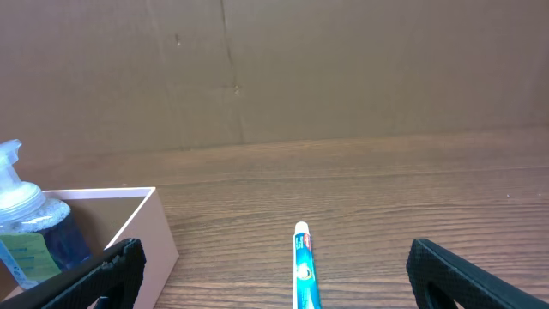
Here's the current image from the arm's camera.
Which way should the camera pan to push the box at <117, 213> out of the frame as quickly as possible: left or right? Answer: right
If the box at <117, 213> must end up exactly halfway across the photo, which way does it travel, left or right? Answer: right
